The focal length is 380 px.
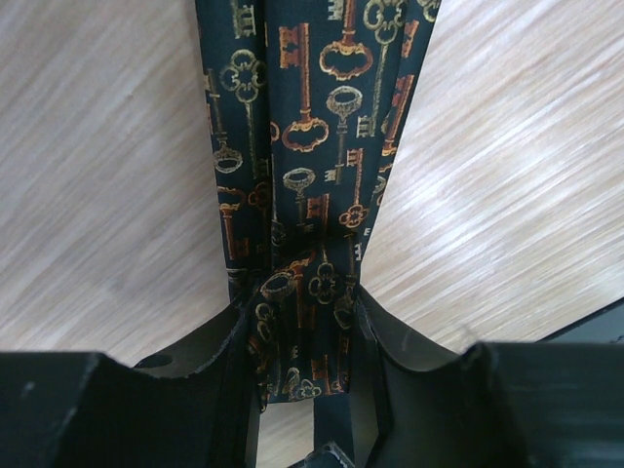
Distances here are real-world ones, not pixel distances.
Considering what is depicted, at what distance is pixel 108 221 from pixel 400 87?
94 millimetres

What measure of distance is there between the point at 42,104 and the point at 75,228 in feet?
0.130

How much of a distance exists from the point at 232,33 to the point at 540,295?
19.9 centimetres

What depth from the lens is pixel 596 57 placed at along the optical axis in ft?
0.376

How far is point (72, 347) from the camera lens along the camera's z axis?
6.05 inches

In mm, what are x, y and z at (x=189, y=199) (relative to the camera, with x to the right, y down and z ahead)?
(-38, -11, 119)

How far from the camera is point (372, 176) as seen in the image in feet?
0.364

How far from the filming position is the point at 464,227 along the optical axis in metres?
0.154

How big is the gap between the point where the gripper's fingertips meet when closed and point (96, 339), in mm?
88

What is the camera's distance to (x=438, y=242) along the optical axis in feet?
0.515

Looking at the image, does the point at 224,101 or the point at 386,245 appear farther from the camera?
the point at 386,245

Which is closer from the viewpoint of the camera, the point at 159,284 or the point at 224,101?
the point at 224,101

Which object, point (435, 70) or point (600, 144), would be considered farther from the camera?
point (600, 144)

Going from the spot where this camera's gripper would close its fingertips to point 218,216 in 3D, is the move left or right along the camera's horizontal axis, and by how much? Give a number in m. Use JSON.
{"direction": "left", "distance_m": 0.027}

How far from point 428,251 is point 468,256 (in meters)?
0.022

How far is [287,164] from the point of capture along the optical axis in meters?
0.102

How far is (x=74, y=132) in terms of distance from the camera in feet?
0.320

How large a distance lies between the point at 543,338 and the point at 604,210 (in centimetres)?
10.7

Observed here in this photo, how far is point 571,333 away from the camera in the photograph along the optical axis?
239 millimetres

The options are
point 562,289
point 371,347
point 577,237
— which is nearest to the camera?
point 371,347

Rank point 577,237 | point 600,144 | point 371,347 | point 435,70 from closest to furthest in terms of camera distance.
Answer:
point 371,347 → point 435,70 → point 600,144 → point 577,237

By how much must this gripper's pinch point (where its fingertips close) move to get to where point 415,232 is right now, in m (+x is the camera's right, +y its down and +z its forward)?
(0.044, -0.020, 0.001)

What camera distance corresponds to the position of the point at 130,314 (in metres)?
0.148

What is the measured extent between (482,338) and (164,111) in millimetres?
206

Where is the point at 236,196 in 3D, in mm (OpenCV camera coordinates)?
(-22, -12, 112)

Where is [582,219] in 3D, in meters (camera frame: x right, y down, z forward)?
(0.119, -0.007, 0.167)

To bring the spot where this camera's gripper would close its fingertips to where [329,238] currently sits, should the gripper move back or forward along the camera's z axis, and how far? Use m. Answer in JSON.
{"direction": "back", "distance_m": 0.028}
